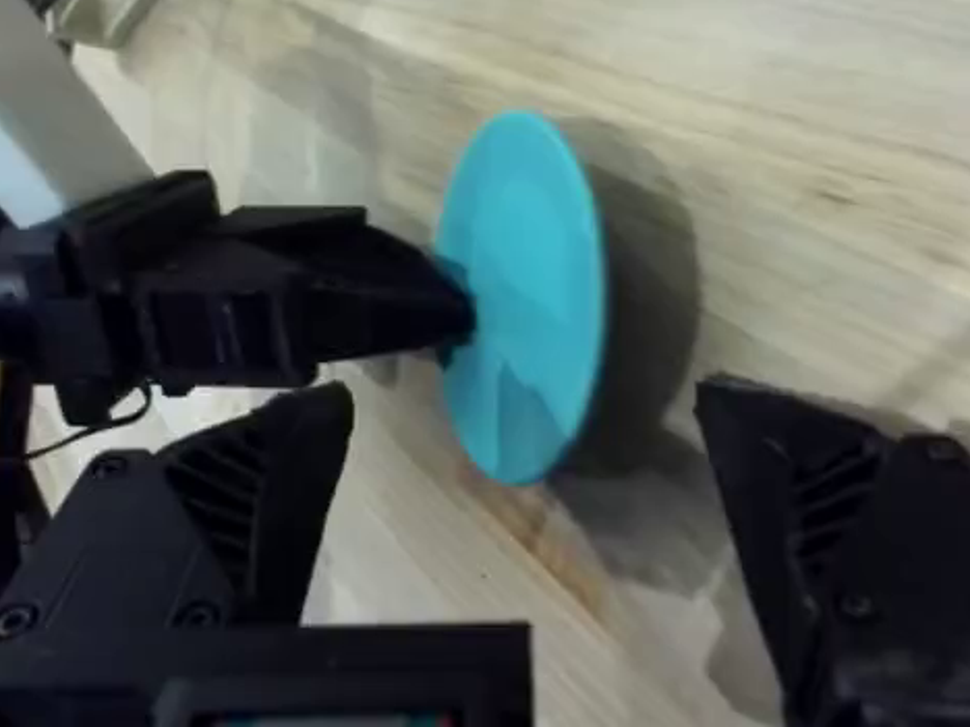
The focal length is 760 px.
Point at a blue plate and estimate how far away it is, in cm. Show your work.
Position in the image: (521, 253)
Edges: (515, 112), (532, 480)
Apparent size = √((532 - 515)² + (480 - 112)²) = 368 px
Real size ≈ 11.0 cm
Depth = focal length · real size / apparent size = 760 · 11.0 / 368 = 22.7 cm
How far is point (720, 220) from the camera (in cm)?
20.8
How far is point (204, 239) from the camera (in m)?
0.264
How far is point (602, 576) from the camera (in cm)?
24.0
